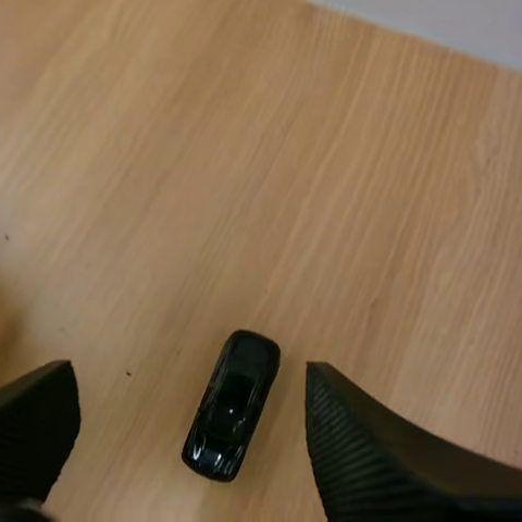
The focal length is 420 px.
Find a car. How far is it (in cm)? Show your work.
Position in the image: (233, 406)
Endpoints: (204, 475), (259, 335)
Apparent span = sqrt((259 - 204)^2 + (475 - 335)^2) = 150 px
Real span: about 6.6 cm
Depth = focal length * real span / apparent span = 420 * 6.6 / 150 = 18.5 cm
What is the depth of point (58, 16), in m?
0.28
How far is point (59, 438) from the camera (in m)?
0.10
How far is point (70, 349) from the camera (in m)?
0.22
